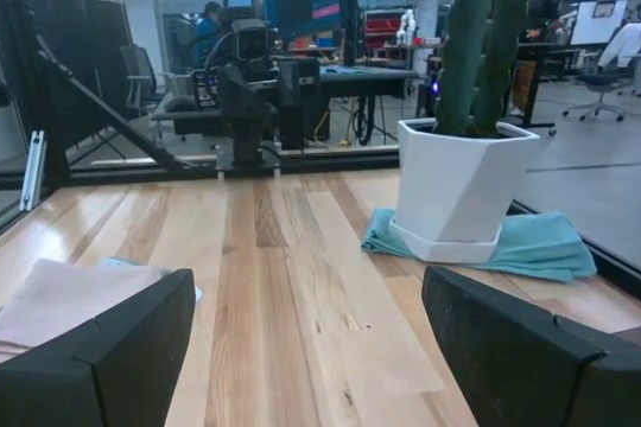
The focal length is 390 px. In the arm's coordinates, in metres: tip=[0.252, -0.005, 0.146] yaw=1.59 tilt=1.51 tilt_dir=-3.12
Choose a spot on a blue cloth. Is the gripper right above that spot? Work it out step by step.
Blue cloth: pixel (541, 250)
Going straight down, the gripper lands: below the image
Offset right in the image ≈ 0.273 m
Offset up in the image ≈ 0.264 m
Image right, in the arm's axes = (cos(yaw), sin(yaw)) = (cos(1.59), sin(1.59)) = (-0.019, 1.000)
Image up, in the arm's axes = (-sin(yaw), cos(yaw)) = (-1.000, -0.019)
Move = offset right × image right + offset up × image up = 0.273 × (-0.019, 1.000) + 0.264 × (-1.000, -0.019) = (-0.269, 0.268) m
Target = tip + move = (0.252, -0.005) + (-0.269, 0.268) = (-0.017, 0.263) m
Length of the move = √((-0.269)² + 0.268²) = 0.380 m
Lined up (within 0.02 m)? 0.380 ≥ 0.02, so no
